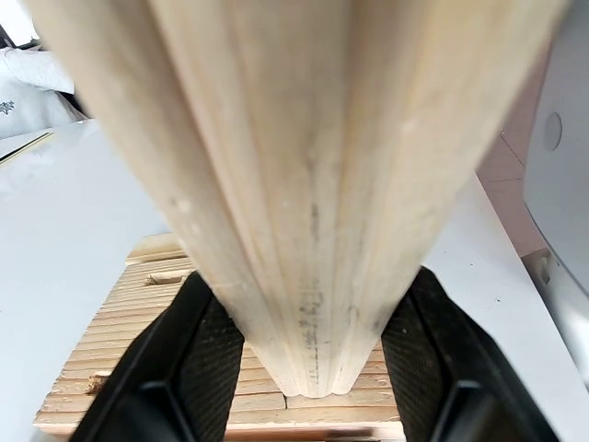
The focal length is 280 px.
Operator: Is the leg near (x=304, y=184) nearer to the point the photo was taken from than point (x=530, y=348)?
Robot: yes
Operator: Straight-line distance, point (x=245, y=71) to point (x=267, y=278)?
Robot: approx 3.7 cm
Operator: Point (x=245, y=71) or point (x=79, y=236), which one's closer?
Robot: Point (x=245, y=71), I think.
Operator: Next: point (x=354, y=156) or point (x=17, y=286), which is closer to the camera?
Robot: Point (x=354, y=156) is in front.
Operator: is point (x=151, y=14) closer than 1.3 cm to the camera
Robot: no
